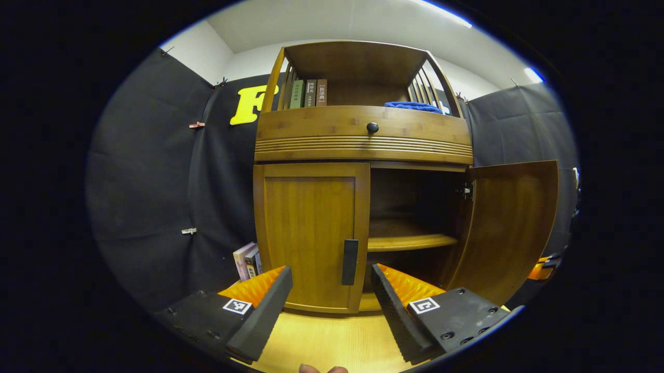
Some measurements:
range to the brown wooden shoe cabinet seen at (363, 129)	344 mm
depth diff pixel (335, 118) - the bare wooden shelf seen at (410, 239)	-53 mm
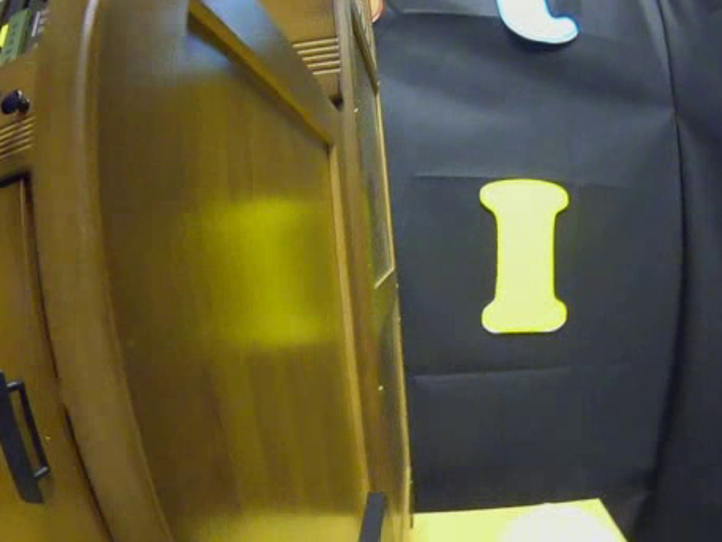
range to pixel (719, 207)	816 mm
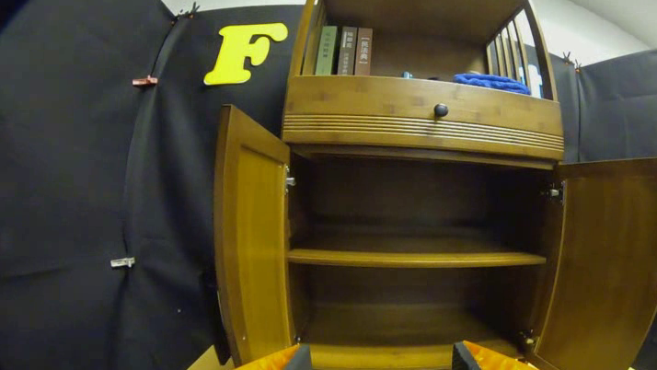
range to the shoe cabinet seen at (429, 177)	843 mm
